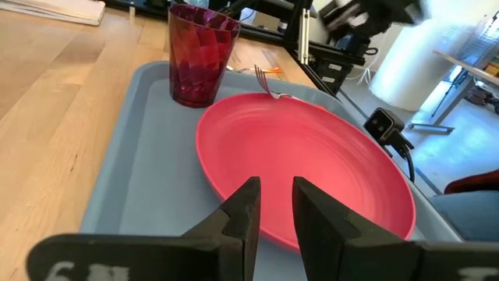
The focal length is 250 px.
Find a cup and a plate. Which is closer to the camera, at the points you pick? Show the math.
Cup: at (203, 30), depth ≈ 28.6 cm
Plate: at (276, 140), depth ≈ 34.3 cm
Depths: 28.6 < 34.3
Closer: cup
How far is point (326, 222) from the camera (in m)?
0.07
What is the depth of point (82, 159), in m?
0.24
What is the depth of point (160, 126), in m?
0.31
